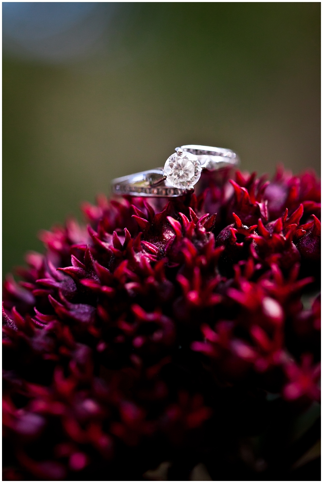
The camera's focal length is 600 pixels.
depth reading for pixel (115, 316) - 7.8 cm
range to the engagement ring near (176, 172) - 9.0 cm
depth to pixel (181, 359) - 7.9 cm
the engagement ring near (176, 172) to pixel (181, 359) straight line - 2.8 cm
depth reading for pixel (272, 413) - 7.8 cm
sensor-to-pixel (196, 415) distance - 7.2 cm
